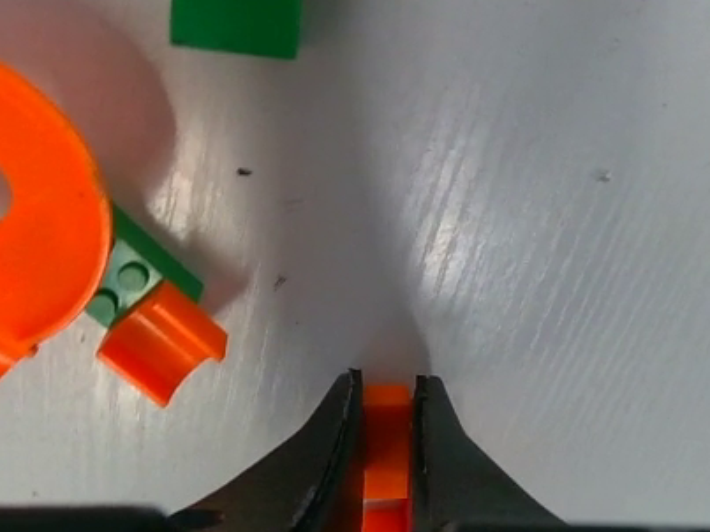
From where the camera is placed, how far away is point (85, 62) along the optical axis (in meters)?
0.12

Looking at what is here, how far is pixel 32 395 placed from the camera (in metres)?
0.15

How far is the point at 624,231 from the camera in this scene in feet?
0.46

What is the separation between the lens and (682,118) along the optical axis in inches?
5.17

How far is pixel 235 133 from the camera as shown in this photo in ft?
0.42

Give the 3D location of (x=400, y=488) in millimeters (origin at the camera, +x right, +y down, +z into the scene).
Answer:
(9, 46, 139)

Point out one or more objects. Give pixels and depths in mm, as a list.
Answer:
- small orange brick (383,487): 138 mm

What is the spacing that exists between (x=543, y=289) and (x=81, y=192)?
91 mm

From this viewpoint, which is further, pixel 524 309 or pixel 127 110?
pixel 524 309

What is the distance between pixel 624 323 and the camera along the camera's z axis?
0.15 meters

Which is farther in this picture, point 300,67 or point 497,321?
point 497,321

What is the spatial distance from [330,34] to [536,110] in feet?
0.13

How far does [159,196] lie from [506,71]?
0.07m

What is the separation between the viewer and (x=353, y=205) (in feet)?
0.44

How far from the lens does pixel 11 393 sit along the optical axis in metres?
0.15

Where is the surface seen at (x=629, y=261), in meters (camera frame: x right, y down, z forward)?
(0.059, -0.001, 0.143)

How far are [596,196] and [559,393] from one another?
48 mm
